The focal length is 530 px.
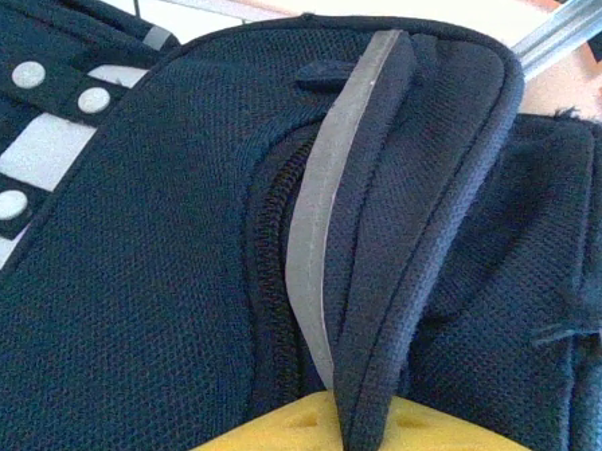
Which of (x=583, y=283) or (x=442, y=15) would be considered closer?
(x=583, y=283)

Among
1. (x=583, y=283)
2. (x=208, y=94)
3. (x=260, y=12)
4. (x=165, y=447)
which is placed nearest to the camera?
(x=583, y=283)

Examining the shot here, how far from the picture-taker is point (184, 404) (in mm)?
110

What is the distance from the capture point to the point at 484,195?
0.319 ft

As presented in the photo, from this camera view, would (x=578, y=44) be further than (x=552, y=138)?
Yes

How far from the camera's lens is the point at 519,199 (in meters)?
0.09

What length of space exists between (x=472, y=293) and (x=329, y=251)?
0.03 m

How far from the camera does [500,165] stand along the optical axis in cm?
9.9

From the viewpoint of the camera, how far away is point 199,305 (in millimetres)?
118

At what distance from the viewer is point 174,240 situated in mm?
127

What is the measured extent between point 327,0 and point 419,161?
517 millimetres

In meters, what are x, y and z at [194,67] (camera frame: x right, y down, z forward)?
(-0.029, -0.042, 0.145)

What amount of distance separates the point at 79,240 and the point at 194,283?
34 mm

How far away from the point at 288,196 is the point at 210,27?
0.40 meters

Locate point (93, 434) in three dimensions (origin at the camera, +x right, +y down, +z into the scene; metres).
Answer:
(-0.042, 0.043, 0.110)

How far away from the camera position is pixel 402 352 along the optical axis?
72 mm

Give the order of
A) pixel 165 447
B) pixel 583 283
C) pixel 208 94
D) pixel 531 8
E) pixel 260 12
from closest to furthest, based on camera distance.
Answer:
pixel 583 283, pixel 165 447, pixel 208 94, pixel 260 12, pixel 531 8

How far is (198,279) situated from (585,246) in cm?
7.9

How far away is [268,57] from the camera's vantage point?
0.454ft

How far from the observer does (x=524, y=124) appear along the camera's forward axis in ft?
0.34

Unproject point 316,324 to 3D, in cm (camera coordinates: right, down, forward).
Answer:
(0.3, 1.7, 9.2)

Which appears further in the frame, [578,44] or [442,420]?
[578,44]
